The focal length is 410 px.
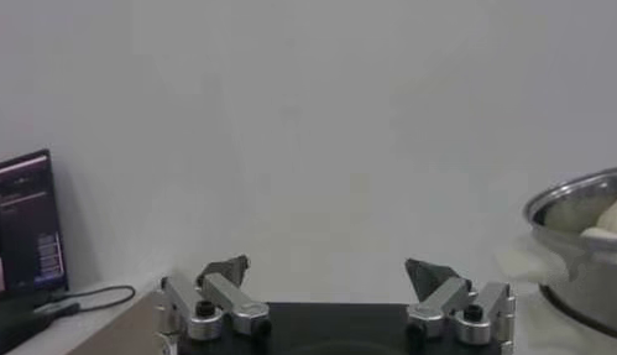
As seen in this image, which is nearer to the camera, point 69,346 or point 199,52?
point 69,346

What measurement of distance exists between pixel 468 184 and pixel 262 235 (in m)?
0.334

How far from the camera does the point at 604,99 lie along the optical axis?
57.2 cm

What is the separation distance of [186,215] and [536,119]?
1.874 feet

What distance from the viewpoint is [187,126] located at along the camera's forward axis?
675 mm

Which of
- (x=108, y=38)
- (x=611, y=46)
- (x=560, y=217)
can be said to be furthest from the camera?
(x=108, y=38)

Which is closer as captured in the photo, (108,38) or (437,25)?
(437,25)

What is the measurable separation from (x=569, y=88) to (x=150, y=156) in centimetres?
66.3

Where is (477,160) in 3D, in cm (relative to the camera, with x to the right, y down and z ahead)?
(25.6, -2.6, 61.1)

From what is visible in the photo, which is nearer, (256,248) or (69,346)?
(69,346)

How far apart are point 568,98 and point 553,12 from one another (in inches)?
4.95

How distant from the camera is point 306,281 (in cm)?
67.3

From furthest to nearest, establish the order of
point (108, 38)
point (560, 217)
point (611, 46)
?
1. point (108, 38)
2. point (611, 46)
3. point (560, 217)

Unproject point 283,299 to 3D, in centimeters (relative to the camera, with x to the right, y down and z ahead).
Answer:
(-4.1, 20.3, 68.4)

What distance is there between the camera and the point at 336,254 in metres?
0.660

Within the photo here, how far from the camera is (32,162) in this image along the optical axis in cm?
69.7

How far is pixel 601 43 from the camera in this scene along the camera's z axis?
1.861 feet

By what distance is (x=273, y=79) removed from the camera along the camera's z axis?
64.8cm

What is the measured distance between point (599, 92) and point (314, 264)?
495 mm

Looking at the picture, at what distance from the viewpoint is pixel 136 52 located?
67.9 centimetres

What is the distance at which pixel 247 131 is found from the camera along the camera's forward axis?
661 millimetres

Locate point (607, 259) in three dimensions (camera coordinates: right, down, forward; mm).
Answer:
(213, 58, 287)

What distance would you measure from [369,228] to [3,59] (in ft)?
2.316
